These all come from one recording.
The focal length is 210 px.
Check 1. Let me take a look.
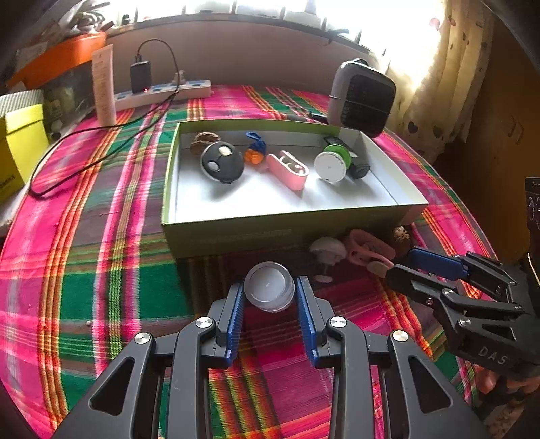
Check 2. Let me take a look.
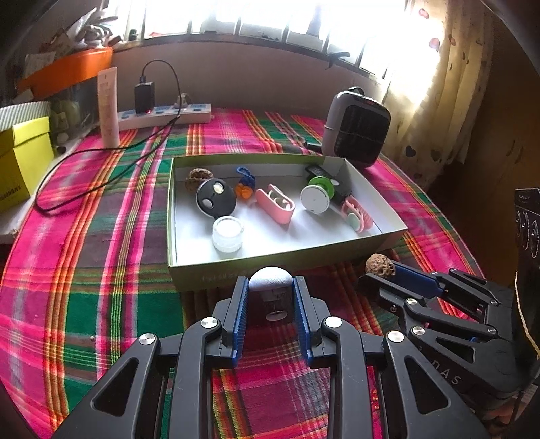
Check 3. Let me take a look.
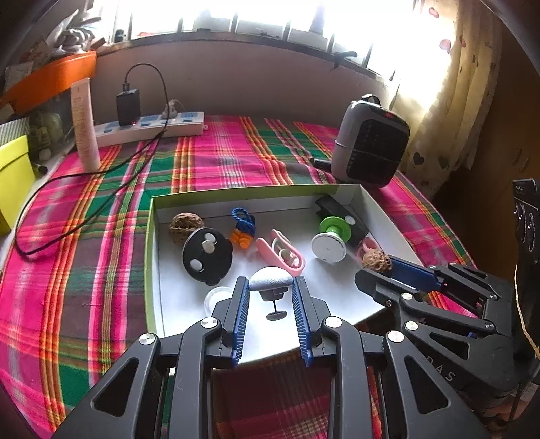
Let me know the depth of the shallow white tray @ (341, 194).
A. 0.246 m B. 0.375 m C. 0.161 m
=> A
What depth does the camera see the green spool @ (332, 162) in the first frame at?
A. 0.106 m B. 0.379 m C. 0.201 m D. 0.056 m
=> C
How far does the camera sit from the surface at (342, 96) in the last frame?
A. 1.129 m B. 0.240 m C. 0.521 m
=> C
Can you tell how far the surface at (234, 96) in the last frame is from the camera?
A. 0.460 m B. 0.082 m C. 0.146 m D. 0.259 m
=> A
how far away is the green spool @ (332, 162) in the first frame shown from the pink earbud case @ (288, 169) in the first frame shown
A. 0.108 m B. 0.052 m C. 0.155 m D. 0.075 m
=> B
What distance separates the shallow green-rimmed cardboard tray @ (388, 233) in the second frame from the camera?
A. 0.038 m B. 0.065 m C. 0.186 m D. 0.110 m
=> C
